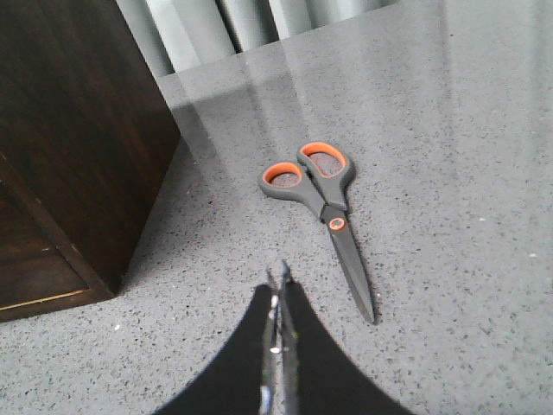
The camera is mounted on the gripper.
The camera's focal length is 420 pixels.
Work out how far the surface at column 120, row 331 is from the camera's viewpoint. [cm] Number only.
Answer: 28
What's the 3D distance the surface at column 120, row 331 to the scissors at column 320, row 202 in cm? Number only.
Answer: 16
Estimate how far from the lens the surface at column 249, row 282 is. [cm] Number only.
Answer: 29
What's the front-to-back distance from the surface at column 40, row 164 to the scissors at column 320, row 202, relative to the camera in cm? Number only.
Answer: 5
